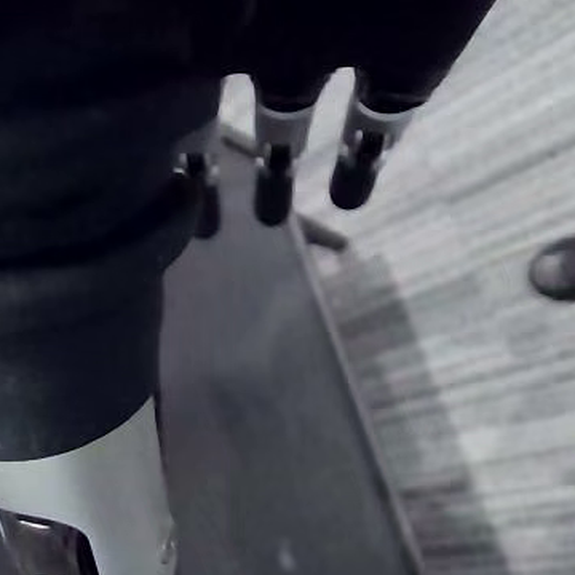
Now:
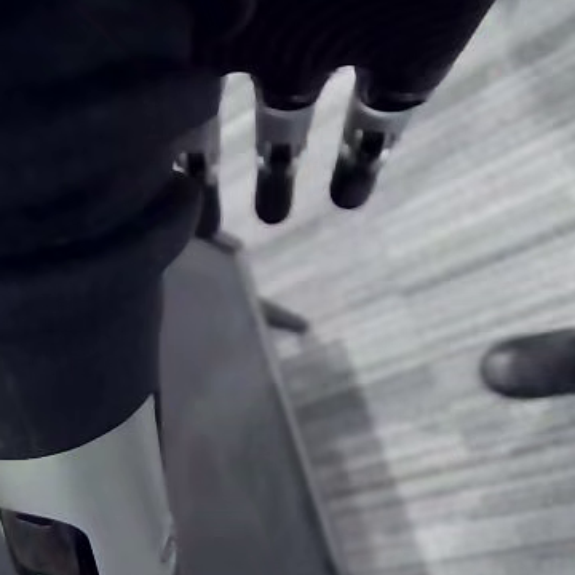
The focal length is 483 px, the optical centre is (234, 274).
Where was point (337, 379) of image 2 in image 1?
[380, 294]
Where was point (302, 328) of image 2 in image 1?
[342, 245]
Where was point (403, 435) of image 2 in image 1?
[447, 344]
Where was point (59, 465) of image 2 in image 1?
on the gripper
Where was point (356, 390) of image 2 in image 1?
[399, 304]
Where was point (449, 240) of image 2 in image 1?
[496, 141]
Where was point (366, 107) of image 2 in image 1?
on the gripper
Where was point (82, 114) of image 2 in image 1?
on the gripper
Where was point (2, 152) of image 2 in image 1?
on the gripper
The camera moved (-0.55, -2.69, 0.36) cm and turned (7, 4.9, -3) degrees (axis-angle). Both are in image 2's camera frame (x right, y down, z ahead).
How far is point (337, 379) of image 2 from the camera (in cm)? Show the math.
Same point in image 1: (380, 294)
Lens distortion: small
Corrected for the turn = (380, 294) rotated by (-7, -4.9, 3) degrees = (335, 359)
Shift in y = 359 - 379 = -20 px
Pixels from centre = 359 - 274 = 85 px
Depth = (focal length * move down - pixels from centre * move ahead) / shift = (483 * (-2.69) - 85 * 0.36) / (-20) = (-1299.27 - 30.6) / (-20) = -1329.87 / (-20) = 66.5 cm
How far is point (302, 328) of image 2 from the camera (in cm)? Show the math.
Same point in image 1: (342, 245)
Lens distortion: small
Corrected for the turn = (342, 245) rotated by (-7, -4.9, 3) degrees = (299, 309)
Shift in y = 309 - 328 = -19 px
Pixels from centre = 309 - 274 = 35 px
Depth = (focal length * move down - pixels from centre * move ahead) / shift = (483 * (-2.69) - 35 * 0.36) / (-19) = (-1299.27 - 12.6) / (-19) = -1311.87 / (-19) = 69.0 cm
